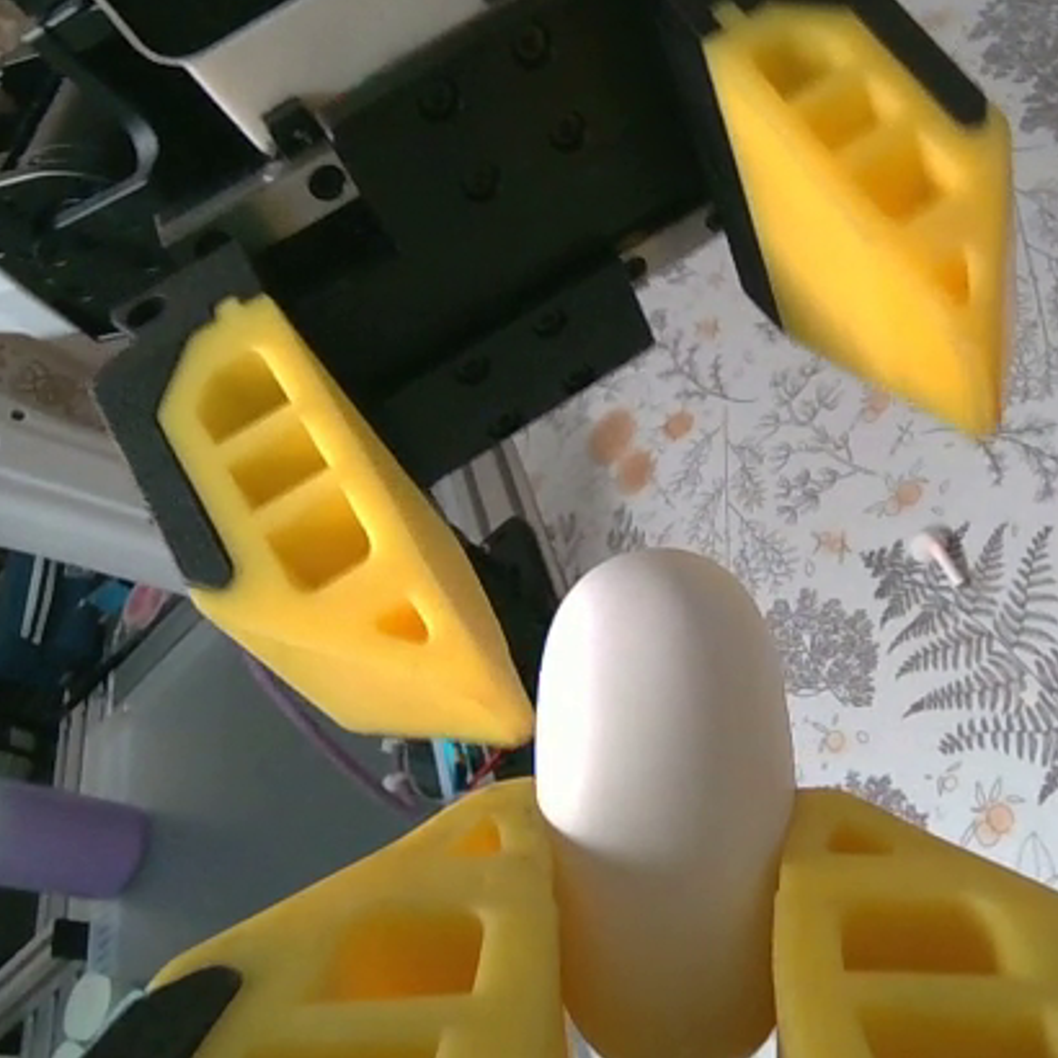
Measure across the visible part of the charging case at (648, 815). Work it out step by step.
Physical size: about 2.0 cm
Edges: (543, 815), (790, 815)
Apparent size = 790 - 543 = 247 px
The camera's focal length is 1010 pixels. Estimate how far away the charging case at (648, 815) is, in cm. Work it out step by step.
Depth = focal length * physical size / apparent size = 1010 * 2.0 / 247 = 8.2 cm
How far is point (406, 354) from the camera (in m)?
0.17
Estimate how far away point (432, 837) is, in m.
0.08
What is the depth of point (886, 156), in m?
0.13
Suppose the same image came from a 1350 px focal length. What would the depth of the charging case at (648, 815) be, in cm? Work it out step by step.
Depth = focal length * physical size / apparent size = 1350 * 2.0 / 247 = 10.9 cm
